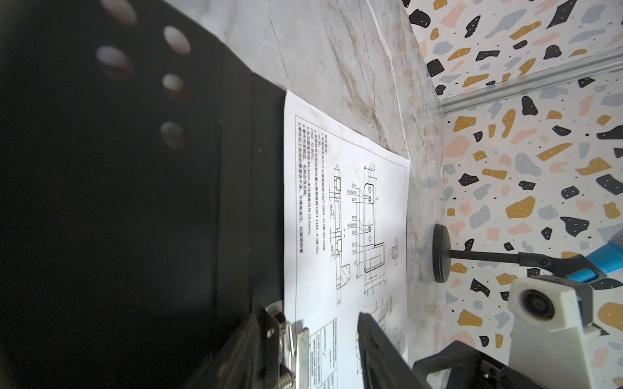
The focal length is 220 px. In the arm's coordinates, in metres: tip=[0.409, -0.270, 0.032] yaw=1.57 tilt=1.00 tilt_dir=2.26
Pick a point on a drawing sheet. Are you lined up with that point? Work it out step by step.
Drawing sheet: at (345, 179)
Where the gripper would land if lowered vertically: (281, 321)
Offset right in the image ≈ 0.068 m
Offset up in the image ≈ 0.075 m
Image right, in the arm's axes = (cos(yaw), sin(yaw)) = (cos(1.57), sin(1.57)) = (0.001, 1.000)
Image up, in the arm's axes = (-sin(yaw), cos(yaw)) = (-1.000, 0.001)
Move = offset right × image right + offset up × image up = 0.068 × (0.001, 1.000) + 0.075 × (-1.000, 0.001) = (-0.075, 0.068) m
New position = tip + move = (0.409, -0.270) + (-0.075, 0.068) = (0.334, -0.202) m
Length of the move = √((-0.075)² + 0.068²) = 0.101 m
Lined up (within 0.02 m)? 0.101 ≥ 0.02, so no
